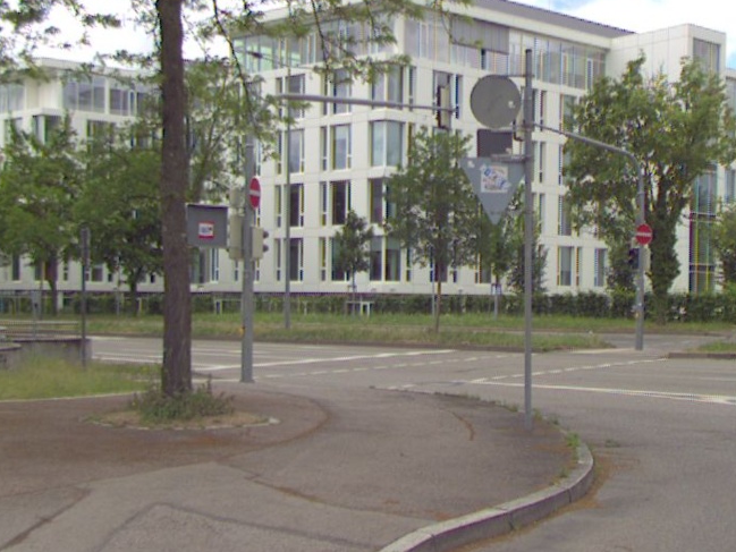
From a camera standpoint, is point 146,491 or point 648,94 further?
point 648,94

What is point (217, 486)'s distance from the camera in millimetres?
8049

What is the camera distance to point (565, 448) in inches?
430

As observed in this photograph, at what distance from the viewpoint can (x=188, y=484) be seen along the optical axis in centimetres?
810

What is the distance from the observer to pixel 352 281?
71.8m

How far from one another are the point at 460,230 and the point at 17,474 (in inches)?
1138

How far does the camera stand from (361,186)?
235 ft

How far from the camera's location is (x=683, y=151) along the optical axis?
143 ft

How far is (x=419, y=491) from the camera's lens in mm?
8183

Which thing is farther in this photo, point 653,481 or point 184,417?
point 184,417

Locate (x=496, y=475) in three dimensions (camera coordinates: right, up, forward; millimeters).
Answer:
(1044, -1561, 9098)

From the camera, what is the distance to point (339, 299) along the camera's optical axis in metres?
67.4

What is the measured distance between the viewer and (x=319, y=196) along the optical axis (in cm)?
7384

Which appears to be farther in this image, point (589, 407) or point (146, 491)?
point (589, 407)

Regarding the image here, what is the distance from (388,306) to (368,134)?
12270 mm

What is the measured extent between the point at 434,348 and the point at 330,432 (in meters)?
22.4

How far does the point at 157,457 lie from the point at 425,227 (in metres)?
30.2

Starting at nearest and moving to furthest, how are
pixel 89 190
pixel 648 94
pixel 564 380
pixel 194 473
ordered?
pixel 194 473
pixel 564 380
pixel 648 94
pixel 89 190

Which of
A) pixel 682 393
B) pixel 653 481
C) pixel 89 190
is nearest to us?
pixel 653 481

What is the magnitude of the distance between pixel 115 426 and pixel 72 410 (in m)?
1.85

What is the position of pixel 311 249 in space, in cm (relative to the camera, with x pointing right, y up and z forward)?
(-373, 165, 7419)

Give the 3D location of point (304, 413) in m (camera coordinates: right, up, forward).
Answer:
(-0.75, -1.59, 13.43)

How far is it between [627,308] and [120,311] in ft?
117
